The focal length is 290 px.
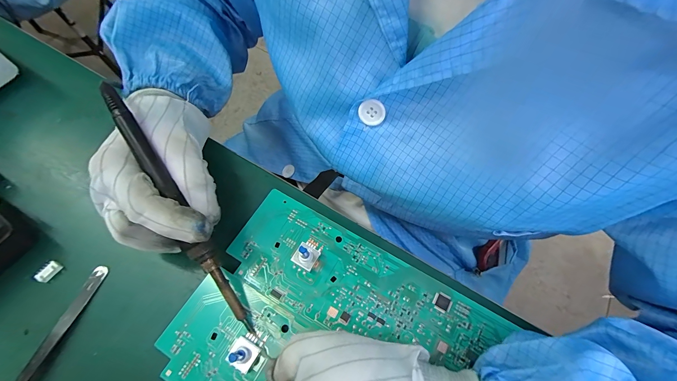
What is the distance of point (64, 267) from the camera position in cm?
23.9

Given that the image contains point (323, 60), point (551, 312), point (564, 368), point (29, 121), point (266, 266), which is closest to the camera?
point (564, 368)

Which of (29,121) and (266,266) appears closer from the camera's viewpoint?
(266,266)

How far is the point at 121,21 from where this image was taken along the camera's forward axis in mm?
240

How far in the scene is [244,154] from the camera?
1.521 feet

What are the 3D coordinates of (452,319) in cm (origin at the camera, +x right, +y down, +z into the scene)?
(8.9, 10.1, 22.6)

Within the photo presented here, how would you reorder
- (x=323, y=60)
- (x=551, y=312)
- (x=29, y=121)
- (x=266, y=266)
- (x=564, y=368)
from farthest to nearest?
(x=551, y=312)
(x=29, y=121)
(x=266, y=266)
(x=323, y=60)
(x=564, y=368)

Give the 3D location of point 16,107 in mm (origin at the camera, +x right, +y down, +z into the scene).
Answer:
(-328, -84, 294)

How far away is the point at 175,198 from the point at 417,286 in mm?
197

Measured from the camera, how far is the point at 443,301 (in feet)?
0.76

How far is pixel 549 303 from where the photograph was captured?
38.99 inches

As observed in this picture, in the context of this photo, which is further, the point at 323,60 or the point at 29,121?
the point at 29,121

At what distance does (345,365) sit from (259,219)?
146 millimetres

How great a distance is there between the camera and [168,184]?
20.3cm

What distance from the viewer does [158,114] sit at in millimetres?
221

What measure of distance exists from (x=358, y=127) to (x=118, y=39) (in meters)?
0.22

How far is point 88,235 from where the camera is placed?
0.825 ft

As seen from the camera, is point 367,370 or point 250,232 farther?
point 250,232

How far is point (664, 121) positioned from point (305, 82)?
0.662 ft

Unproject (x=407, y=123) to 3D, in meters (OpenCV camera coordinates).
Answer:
(0.049, -0.048, 0.204)

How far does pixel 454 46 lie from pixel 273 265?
20.2 cm

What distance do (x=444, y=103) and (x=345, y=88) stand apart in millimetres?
71

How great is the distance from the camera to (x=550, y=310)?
0.98 meters
